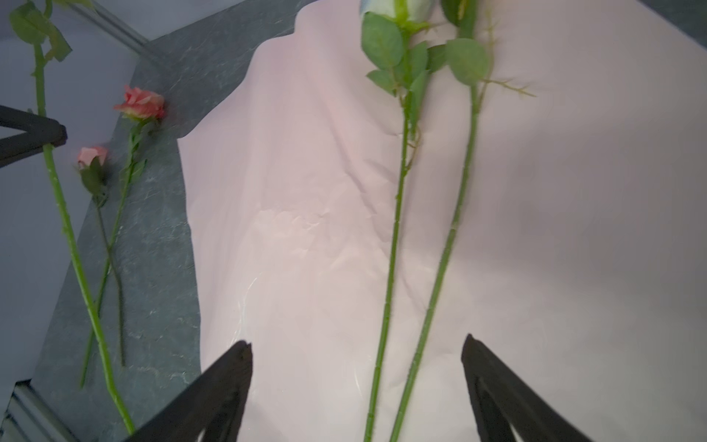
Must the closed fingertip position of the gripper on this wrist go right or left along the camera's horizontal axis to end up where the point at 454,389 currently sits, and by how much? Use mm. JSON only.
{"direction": "right", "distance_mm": 75}

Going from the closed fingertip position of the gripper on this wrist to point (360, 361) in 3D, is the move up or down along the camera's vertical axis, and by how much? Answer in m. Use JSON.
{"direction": "down", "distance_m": 0.074}

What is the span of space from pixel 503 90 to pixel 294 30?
0.30 meters

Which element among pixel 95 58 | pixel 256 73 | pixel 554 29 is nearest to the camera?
pixel 554 29

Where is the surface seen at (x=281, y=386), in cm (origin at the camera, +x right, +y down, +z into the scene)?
(-7.6, 16.3, 24.8)

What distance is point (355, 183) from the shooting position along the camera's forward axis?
26.3 centimetres

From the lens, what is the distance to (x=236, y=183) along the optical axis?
343 mm

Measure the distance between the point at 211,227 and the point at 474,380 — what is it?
0.35 m

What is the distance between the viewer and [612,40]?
19.7 cm

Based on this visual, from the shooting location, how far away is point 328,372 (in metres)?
0.23

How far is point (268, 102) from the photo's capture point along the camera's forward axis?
350 mm

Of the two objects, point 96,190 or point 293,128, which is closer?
point 293,128

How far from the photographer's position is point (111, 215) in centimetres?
47.7

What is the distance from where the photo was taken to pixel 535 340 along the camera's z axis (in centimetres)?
17.6

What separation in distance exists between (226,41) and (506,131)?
1.576 ft

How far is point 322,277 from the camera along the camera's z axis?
255 mm

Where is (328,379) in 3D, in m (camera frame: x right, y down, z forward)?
(-0.027, 0.145, 0.231)

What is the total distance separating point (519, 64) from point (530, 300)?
19.1 centimetres

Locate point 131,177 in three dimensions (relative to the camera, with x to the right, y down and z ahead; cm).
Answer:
(-43.2, -6.2, 47.4)

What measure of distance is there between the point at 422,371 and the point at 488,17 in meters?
0.31

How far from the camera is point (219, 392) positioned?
0.242 feet

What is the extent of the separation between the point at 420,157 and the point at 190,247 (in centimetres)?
33.8

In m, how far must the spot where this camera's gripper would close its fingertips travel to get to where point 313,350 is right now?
0.17

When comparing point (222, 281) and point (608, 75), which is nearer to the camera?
point (608, 75)

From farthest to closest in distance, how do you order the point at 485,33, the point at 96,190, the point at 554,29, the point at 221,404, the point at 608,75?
1. the point at 96,190
2. the point at 485,33
3. the point at 554,29
4. the point at 608,75
5. the point at 221,404

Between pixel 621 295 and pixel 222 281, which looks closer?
pixel 621 295

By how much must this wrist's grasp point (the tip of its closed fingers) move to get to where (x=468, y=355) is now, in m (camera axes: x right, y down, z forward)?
(0.043, -0.001, -0.002)
